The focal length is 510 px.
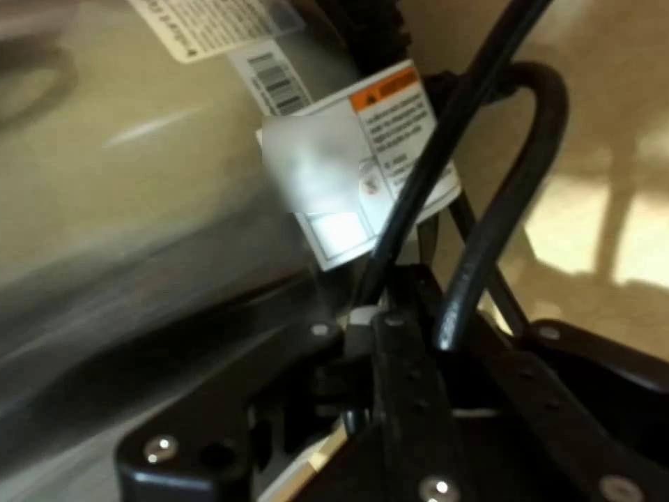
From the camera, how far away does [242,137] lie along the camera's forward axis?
0.14m

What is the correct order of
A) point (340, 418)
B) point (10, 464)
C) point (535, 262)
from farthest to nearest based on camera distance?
point (535, 262), point (340, 418), point (10, 464)

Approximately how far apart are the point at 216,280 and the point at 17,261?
0.04m

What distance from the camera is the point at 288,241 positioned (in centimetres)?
14.4

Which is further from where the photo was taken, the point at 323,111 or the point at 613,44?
the point at 613,44

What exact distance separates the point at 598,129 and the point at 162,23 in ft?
0.50

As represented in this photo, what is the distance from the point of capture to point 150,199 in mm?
121

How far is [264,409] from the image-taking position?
0.10 metres

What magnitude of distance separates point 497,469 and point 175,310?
0.260ft

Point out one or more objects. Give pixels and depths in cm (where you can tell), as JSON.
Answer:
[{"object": "white tag", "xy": [379, 157], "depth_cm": 15.3}, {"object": "black cable", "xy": [441, 143]}]

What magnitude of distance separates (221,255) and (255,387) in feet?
0.14

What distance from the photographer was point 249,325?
0.460 ft

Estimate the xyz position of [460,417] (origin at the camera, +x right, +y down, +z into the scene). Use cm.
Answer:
(2.4, 3.2, 9.7)

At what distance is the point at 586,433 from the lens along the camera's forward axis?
8.3 cm

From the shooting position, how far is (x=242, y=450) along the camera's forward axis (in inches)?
3.45

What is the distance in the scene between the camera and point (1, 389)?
0.10 metres

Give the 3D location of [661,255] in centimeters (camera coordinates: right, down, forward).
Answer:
(12.1, 0.2, 19.4)

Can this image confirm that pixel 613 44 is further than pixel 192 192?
Yes
